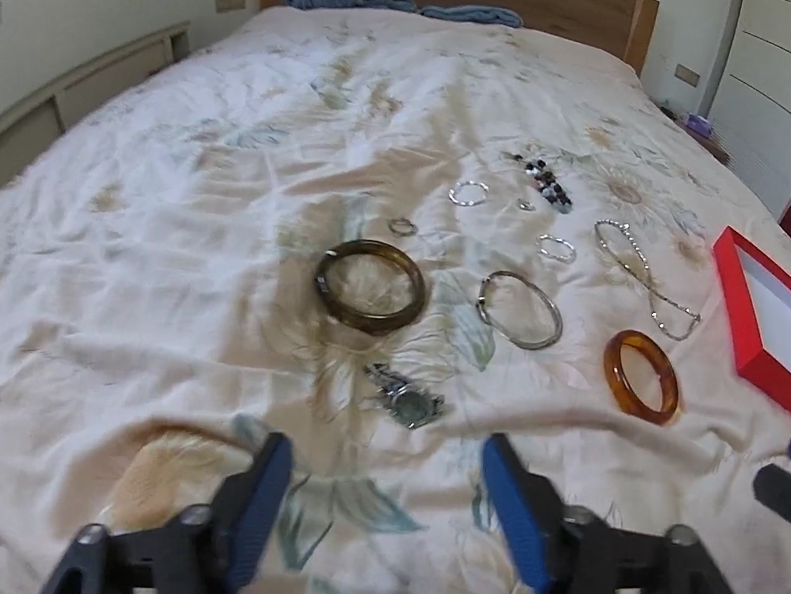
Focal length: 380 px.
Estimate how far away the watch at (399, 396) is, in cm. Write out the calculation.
Actual span ≈ 2.4 cm
Edges: (390, 413), (410, 378)
Span in pixels = √((410 - 390)² + (413 - 378)²) = 40 px
Distance from the camera = focal length · actual span / span in pixels = 380 · 2.4 / 40 = 22.8 cm
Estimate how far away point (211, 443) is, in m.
0.161
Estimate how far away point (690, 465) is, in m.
0.192
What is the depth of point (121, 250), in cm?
26.3
